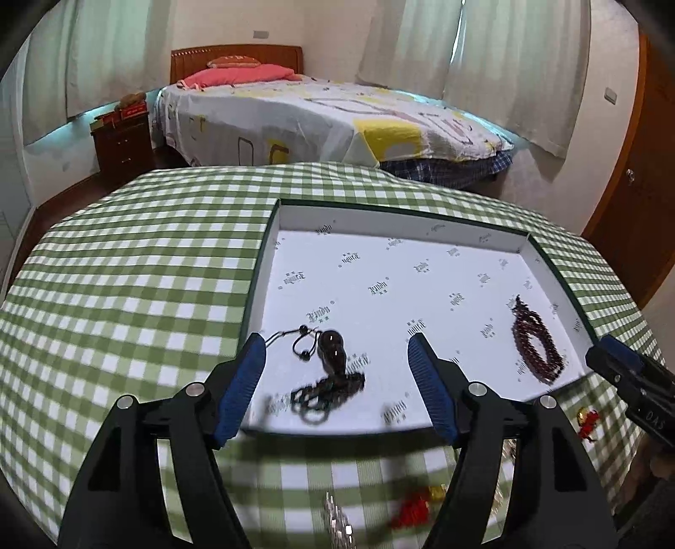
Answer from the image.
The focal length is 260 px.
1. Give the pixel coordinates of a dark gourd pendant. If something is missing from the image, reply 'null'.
(332,349)
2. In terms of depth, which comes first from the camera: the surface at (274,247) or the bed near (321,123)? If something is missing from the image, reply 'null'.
the surface at (274,247)
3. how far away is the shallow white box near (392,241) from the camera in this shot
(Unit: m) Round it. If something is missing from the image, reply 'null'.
0.28 m
